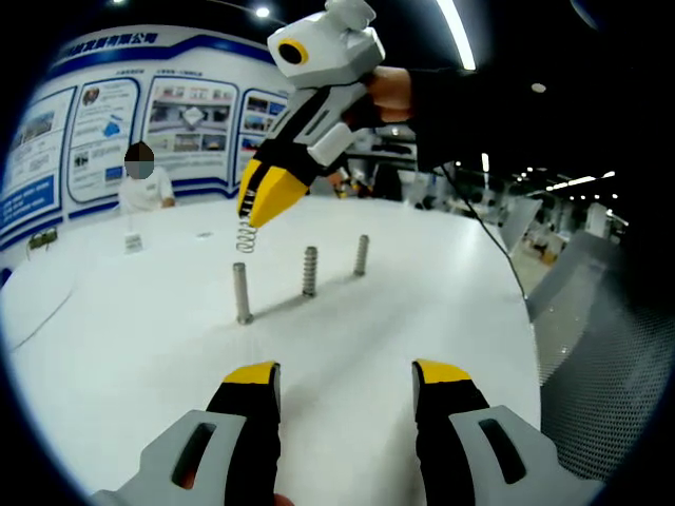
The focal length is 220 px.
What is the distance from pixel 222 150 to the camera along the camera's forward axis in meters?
1.76

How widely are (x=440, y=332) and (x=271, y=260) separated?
0.26 metres

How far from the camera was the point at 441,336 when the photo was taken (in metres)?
0.20

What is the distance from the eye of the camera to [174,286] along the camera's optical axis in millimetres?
223

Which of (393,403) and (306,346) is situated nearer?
(393,403)

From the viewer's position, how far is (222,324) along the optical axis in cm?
18.2

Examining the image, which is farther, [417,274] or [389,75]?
[417,274]

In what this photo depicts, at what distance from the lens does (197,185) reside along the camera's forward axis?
1707 millimetres

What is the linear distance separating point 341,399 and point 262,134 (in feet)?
8.32

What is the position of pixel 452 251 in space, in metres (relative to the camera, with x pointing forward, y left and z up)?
(0.518, -0.280, 0.019)

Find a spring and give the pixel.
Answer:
(246, 233)

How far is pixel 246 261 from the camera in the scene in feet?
1.06

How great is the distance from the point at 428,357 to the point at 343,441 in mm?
108

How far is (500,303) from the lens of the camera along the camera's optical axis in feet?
0.91

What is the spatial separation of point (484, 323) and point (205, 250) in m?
0.45

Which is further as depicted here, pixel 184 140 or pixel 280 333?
pixel 184 140

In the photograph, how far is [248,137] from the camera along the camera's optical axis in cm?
193.0

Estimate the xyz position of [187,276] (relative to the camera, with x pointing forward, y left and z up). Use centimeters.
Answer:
(25.1, 21.1, -2.4)
